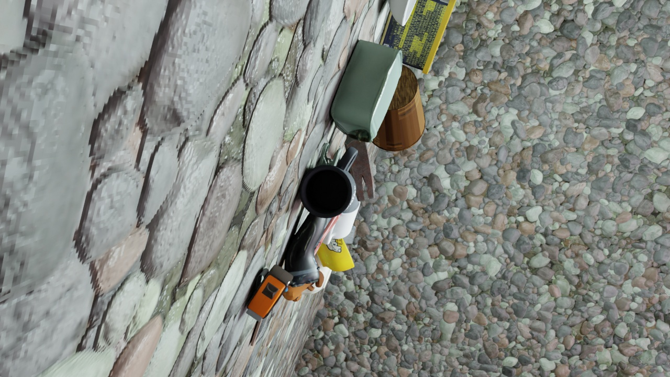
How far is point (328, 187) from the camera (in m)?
0.639
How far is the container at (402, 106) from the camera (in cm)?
97.9
